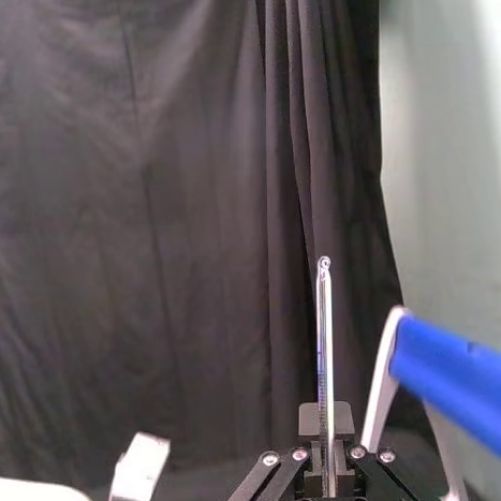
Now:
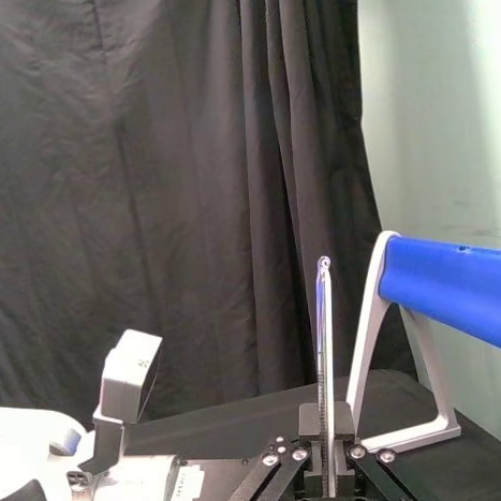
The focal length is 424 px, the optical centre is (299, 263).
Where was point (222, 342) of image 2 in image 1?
[237, 386]
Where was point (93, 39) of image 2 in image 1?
[127, 90]
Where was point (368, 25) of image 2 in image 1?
[389, 77]
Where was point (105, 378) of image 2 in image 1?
[114, 495]
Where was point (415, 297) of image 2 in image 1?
[425, 385]
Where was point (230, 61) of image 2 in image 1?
[254, 113]
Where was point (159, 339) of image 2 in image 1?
[167, 446]
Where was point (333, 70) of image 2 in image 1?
[353, 126]
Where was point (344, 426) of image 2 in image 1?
on the gripper
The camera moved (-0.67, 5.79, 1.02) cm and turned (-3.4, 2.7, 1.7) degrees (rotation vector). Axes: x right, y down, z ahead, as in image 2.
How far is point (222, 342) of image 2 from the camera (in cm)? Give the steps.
Match in image 1: (237, 386)
Lens distortion: small
Corrected for the turn = (237, 386) rotated by (3.4, -2.7, -1.7) degrees = (221, 362)
Parallax in y = 362 - 342 = 20 px
Pixels from centre = 362 - 263 = 99 px
Depth = (focal length * move down - pixels from centre * move ahead) / parallax = (424 * 5.79 - 99 * 1.02) / 20 = (2454.96 - 100.98) / 20 = 2353.98 / 20 = 117.7 cm
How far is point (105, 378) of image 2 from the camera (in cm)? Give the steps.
Match in image 1: (114, 495)
Lens distortion: small
Corrected for the turn = (114, 495) rotated by (3.4, -2.7, -1.7) degrees = (102, 473)
Parallax in y = 473 - 378 = 95 px
Pixels from centre = 473 - 263 = 210 px
Depth = (focal length * move down - pixels from centre * move ahead) / parallax = (424 * 5.79 - 210 * 1.02) / 95 = (2454.96 - 214.2) / 95 = 2240.76 / 95 = 23.6 cm
